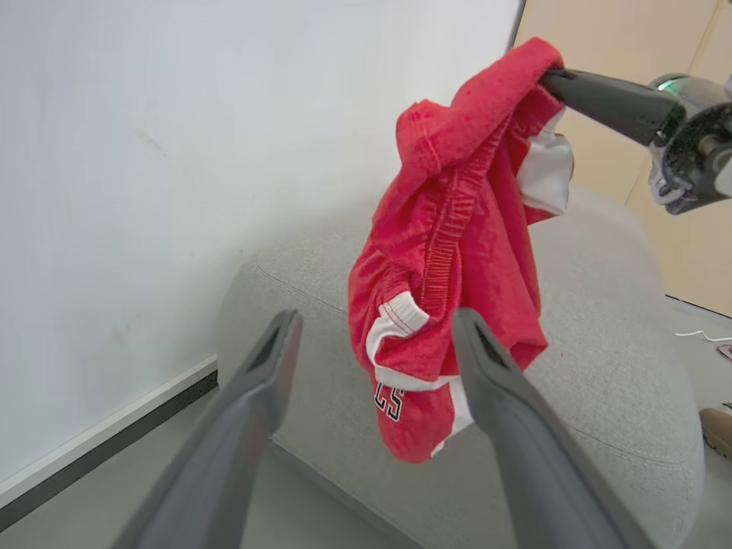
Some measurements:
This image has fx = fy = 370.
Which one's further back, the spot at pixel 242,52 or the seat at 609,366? The spot at pixel 242,52.
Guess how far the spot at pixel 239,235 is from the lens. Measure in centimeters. 62 centimeters.
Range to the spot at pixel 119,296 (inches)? 19 inches.
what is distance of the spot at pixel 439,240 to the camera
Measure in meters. 0.20 meters.
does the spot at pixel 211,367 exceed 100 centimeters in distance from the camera No.
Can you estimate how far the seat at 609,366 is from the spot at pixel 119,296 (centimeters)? 58 centimeters.
